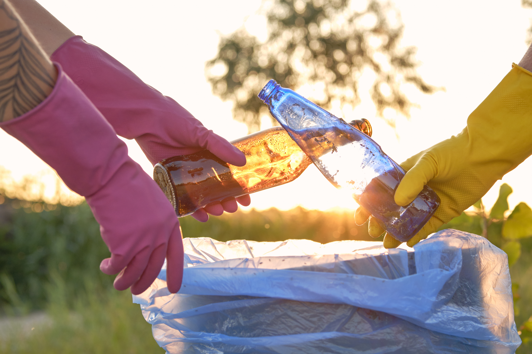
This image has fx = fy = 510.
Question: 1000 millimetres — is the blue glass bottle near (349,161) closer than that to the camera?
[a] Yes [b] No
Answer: a

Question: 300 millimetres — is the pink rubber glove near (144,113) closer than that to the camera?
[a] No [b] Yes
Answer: a

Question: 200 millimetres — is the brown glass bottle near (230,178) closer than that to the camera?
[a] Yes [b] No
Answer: b

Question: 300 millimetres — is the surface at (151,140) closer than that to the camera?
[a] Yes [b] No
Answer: b

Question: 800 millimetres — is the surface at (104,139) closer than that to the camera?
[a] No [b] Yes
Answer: b

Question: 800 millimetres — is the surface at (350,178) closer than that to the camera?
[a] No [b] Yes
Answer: b

